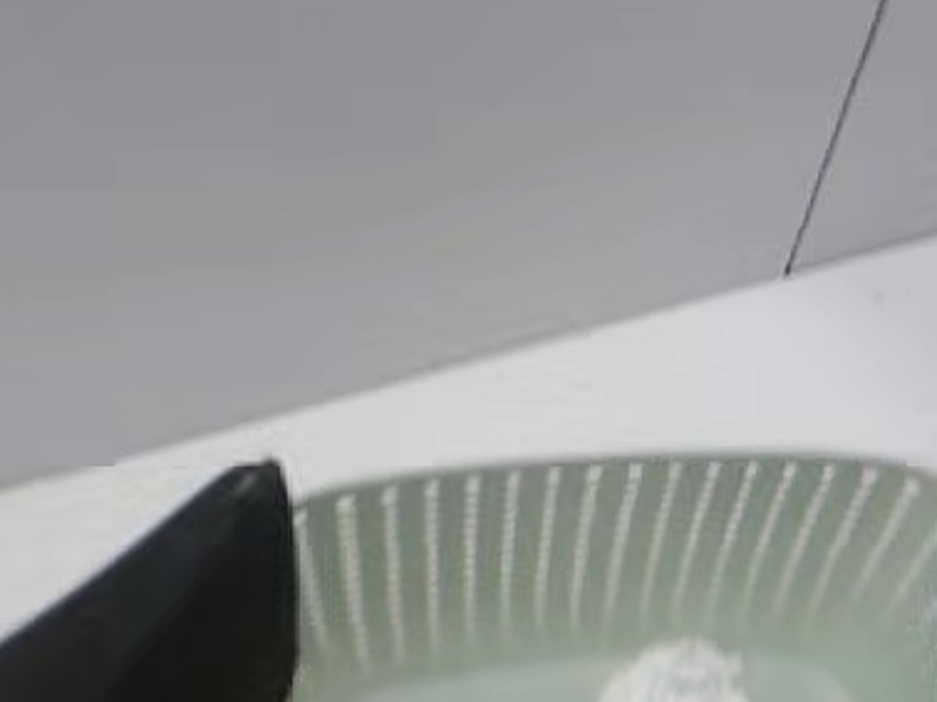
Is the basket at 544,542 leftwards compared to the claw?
Yes.
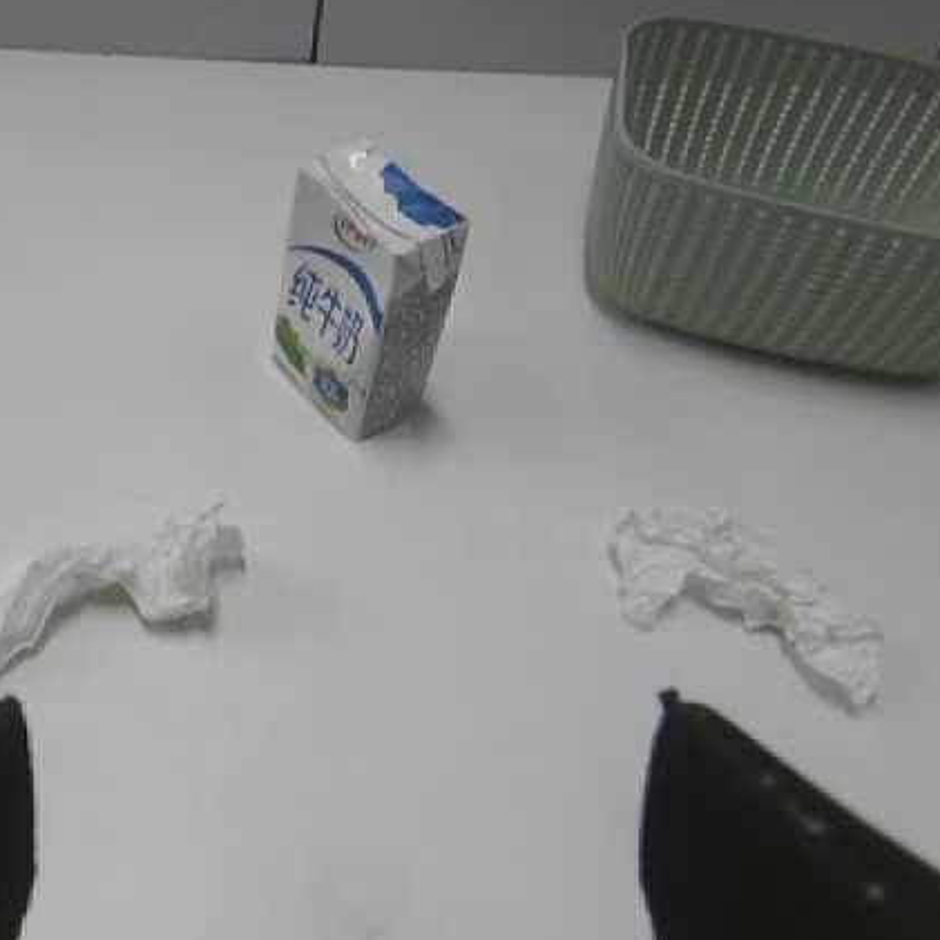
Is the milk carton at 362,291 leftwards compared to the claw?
No.
